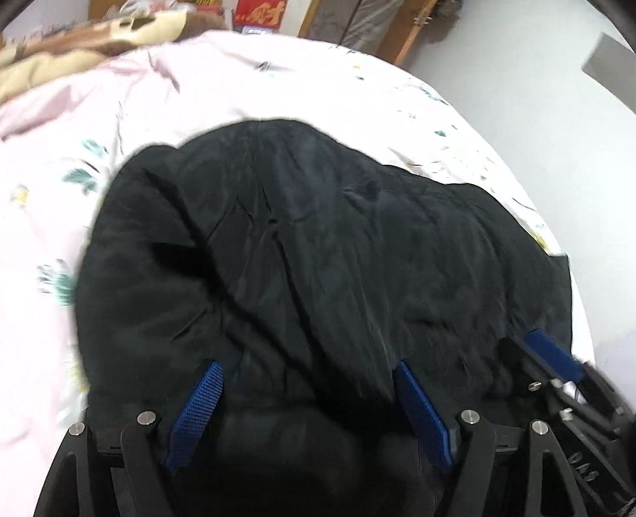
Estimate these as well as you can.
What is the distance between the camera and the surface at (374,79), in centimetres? 65.0 centimetres
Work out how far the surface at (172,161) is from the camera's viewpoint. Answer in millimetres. 146 millimetres
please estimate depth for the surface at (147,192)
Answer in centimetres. 14.2 centimetres
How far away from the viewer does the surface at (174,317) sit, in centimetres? 13.6 centimetres
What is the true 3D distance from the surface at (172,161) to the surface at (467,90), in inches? 76.1 inches
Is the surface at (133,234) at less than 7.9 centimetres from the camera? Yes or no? no
